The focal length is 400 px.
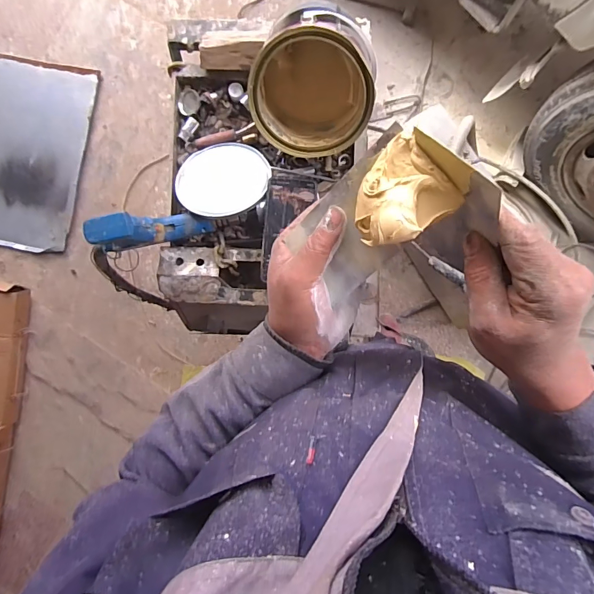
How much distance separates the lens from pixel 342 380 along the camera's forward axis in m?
0.364

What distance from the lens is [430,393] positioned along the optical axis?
0.357 metres

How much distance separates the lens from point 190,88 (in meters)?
0.674

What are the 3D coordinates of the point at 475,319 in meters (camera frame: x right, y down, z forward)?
(0.135, 0.017, 0.298)

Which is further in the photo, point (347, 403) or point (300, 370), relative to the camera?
point (300, 370)

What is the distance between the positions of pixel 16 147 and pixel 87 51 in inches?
19.24

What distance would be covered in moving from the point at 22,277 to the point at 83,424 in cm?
66.6

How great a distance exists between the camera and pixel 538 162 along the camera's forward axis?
4.275 ft

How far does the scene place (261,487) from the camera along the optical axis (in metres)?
0.240

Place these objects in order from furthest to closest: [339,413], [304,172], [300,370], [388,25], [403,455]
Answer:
[388,25] > [304,172] > [300,370] > [339,413] > [403,455]

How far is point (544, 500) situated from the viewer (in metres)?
0.234

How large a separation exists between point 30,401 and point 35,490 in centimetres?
39.2

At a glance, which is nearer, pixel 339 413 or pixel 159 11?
pixel 339 413

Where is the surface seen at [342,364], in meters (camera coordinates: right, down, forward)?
(0.046, 0.067, 0.394)

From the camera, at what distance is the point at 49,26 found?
1625mm

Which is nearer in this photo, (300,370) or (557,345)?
(557,345)

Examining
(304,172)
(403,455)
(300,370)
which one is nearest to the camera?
(403,455)

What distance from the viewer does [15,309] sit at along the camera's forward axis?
1.605 meters

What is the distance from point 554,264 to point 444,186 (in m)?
0.090

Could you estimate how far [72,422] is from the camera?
166.5 cm

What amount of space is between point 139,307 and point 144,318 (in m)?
0.051

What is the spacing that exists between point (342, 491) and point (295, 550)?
0.044m

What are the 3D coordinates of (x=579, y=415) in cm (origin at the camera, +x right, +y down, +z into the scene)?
(22.2, 9.3, 30.9)
